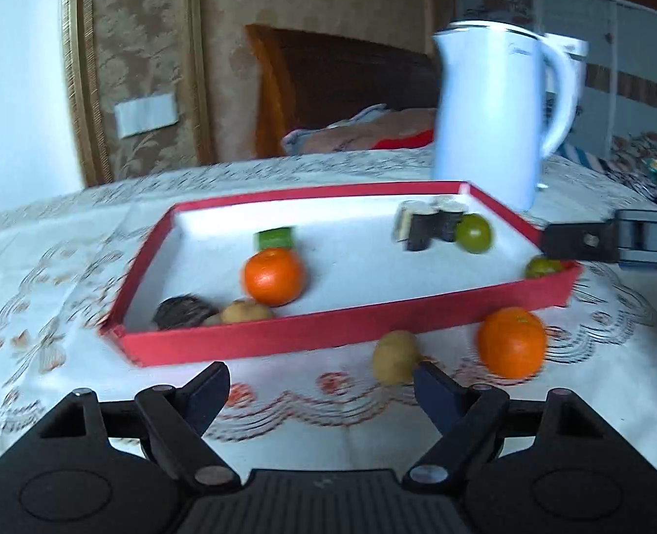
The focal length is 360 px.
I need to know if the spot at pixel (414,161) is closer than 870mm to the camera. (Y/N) Y
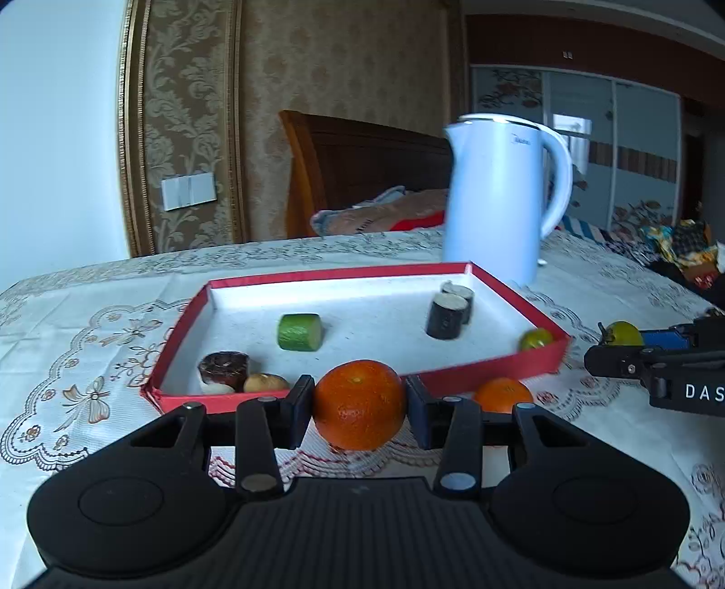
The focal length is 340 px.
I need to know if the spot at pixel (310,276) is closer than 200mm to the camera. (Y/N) N
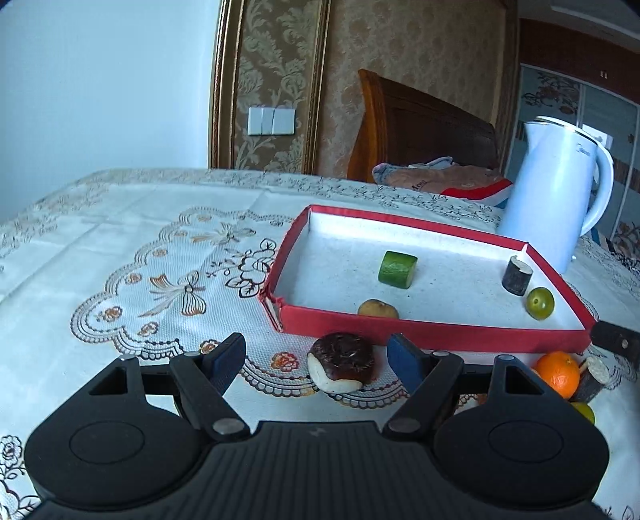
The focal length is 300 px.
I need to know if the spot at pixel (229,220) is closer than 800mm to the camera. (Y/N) Y
